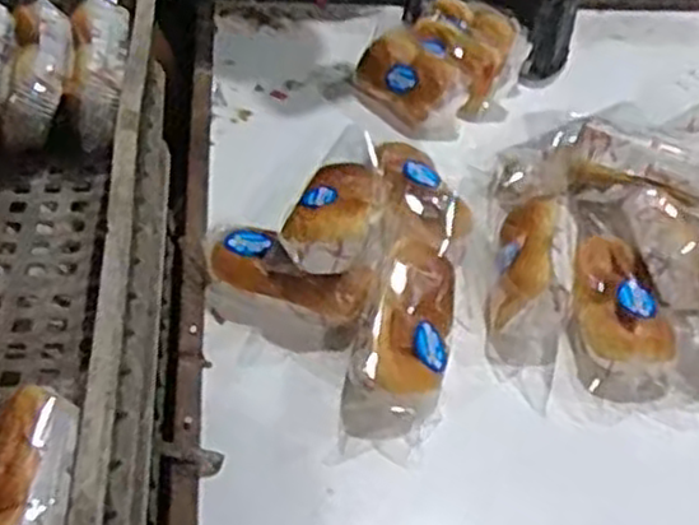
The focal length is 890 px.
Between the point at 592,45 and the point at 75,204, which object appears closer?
the point at 75,204

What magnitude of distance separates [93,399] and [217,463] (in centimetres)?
22.7

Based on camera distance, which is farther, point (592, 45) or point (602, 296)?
point (592, 45)

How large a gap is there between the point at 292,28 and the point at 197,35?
4.83 inches

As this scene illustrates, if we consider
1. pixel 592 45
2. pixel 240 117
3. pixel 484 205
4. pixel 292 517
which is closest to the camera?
pixel 292 517

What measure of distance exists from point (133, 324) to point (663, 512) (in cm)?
39.6

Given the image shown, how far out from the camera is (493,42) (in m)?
0.998

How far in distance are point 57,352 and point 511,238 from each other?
392 millimetres

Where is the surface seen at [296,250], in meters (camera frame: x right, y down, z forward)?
(-0.042, -0.009, 0.695)

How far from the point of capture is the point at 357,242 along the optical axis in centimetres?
69.8

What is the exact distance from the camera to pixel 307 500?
61.7 centimetres

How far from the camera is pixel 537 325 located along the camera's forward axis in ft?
2.351

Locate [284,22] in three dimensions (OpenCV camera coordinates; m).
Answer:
(-0.082, -0.302, 1.119)

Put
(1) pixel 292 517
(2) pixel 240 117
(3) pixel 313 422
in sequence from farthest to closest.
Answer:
(2) pixel 240 117 > (3) pixel 313 422 > (1) pixel 292 517

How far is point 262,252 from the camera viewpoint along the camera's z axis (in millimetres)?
736

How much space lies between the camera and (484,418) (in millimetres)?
683

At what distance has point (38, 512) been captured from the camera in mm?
394

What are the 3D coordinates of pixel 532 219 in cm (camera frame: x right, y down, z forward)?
(15.7, -3.7, 77.4)

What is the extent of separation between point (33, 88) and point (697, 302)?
0.535 m

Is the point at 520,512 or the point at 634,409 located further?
the point at 634,409

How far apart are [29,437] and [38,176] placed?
0.304m

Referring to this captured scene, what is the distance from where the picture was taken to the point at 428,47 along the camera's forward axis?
3.244 feet

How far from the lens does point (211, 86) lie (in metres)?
0.991
